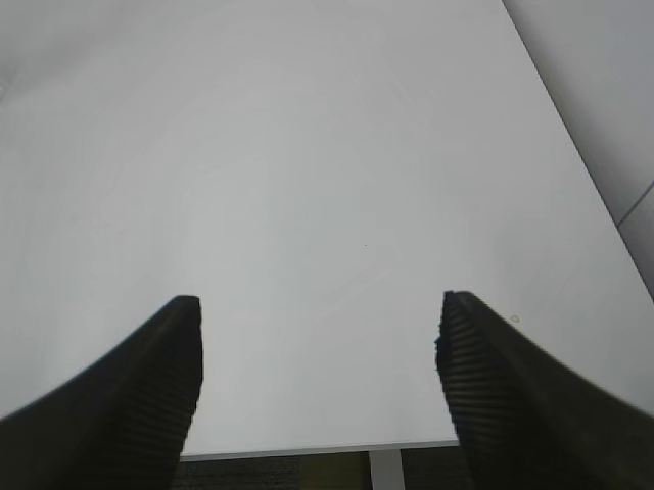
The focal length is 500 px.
<question>Measure the straight-line distance from the point at (629,453) to the point at (231,67). (Unit: meters)</question>
<answer>0.563 metres.</answer>
<question>Measure the straight-line distance from the point at (616,49) to the point at (134,343). (Unit: meters)</question>
<answer>0.497 metres.</answer>
<question>Measure the straight-line distance from the point at (93,358) to the point at (465,204). (Unit: meters)</question>
<answer>0.318 metres.</answer>
